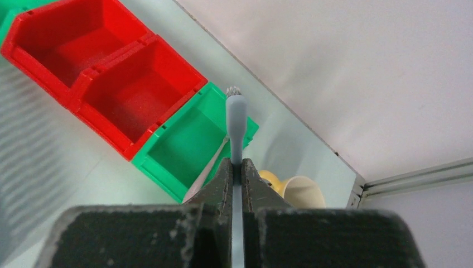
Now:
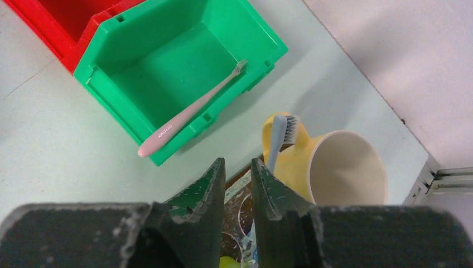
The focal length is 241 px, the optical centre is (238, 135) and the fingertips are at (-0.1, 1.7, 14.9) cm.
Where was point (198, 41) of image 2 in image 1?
[197, 122]
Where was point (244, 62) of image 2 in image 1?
[230, 133]
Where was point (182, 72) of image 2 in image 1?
[191, 145]
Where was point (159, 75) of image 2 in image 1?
[177, 150]
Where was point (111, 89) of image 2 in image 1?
[157, 167]
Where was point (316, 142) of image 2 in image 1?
[284, 185]
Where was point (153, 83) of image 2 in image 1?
[174, 156]
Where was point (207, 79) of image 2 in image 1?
[208, 148]
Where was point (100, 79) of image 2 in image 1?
[149, 161]
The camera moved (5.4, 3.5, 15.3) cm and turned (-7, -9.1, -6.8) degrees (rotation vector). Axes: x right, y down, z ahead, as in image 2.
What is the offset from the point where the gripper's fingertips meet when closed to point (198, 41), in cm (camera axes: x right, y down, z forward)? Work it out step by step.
Match in image 1: (197, 122)
Lens distortion: small
Corrected for the turn = (197, 122) rotated by (7, 9.1, 6.8) degrees = (239, 90)
Disparity in y = 90 - 41 = 49 px
Pixels from centre = 90 - 135 = -45 px
Depth = (focal length · move down - pixels from centre · move ahead) / disparity = (241 · 3.5 - (-45) · 15.3) / 49 = (843.5 - (-688.5)) / 49 = 1532 / 49 = 31.3 cm
Right of the camera = (x - centre x) · depth / focal length = (198 - 238) · 31.3 / 241 = -5.2 cm
Down from the camera = (y - centre y) · depth / focal length = (41 - 135) · 31.3 / 241 = -12.2 cm
From the fingertips = (right, down, depth) - fingertips = (-5.2, -12.2, 31.3) - (-0.1, 1.7, 14.9) = (-5.1, -13.9, 16.4) cm
Between the fingers? no
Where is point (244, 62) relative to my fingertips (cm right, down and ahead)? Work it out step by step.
Match in image 1: (230, 133)
Lens distortion: small
Corrected for the turn = (230, 133) rotated by (7, 9.1, 6.8) degrees = (271, 105)
Disparity in y = 105 - 62 = 43 px
Pixels from centre = 105 - 135 = -30 px
Depth = (focal length · move down - pixels from centre · move ahead) / disparity = (241 · 3.5 - (-30) · 15.3) / 43 = (843.5 - (-459)) / 43 = 1302.5 / 43 = 30.3 cm
Right of the camera = (x - centre x) · depth / focal length = (244 - 238) · 30.3 / 241 = 0.8 cm
Down from the camera = (y - centre y) · depth / focal length = (62 - 135) · 30.3 / 241 = -9.2 cm
From the fingertips = (right, down, depth) - fingertips = (0.8, -9.2, 30.3) - (-0.1, 1.7, 14.9) = (0.9, -10.9, 15.4) cm
Between the fingers? no
